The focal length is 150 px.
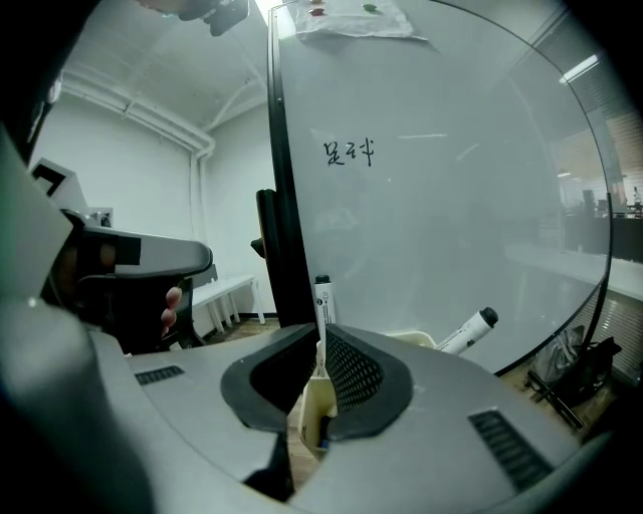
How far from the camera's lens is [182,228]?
5.481ft

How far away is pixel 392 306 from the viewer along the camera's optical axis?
14.1 centimetres

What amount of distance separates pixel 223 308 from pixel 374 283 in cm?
255.0

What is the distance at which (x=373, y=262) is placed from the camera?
13.8cm

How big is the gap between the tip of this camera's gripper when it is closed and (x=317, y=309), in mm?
46

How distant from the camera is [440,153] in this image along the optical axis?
4.40 inches

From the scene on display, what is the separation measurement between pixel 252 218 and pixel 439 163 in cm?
224.1

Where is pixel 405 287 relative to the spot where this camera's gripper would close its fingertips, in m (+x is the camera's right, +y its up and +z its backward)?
(0.090, 0.019, -0.030)

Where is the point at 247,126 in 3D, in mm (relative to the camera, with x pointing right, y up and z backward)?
(-1190, 2049, -1880)

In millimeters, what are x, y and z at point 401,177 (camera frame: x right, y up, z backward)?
(75, 71, -123)

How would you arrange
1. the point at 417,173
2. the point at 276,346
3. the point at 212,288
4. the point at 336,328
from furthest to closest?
the point at 212,288
the point at 417,173
the point at 336,328
the point at 276,346

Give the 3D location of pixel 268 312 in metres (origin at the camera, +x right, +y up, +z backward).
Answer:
(-0.810, -0.912, -2.178)

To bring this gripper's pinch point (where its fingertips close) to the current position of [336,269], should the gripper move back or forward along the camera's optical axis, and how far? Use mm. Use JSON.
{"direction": "forward", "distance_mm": 38}

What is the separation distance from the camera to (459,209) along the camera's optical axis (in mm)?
117

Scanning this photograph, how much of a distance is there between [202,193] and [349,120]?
2.784 metres

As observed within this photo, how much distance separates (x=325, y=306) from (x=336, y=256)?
0.174 feet

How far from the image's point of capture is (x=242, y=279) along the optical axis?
194.9cm

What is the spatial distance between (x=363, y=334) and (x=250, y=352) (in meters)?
0.067

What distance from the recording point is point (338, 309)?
150 millimetres

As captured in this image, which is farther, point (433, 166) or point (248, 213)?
point (248, 213)

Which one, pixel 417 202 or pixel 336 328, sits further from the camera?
pixel 417 202

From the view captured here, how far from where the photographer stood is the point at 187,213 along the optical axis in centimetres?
176.3

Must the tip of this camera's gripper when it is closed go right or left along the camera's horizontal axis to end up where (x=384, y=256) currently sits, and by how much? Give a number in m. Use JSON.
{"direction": "right", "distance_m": 0.066}

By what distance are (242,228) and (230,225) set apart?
221 millimetres

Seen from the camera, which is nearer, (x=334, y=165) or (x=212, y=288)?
(x=334, y=165)

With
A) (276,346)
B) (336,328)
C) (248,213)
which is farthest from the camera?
(248,213)

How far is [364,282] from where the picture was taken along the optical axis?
0.142 meters
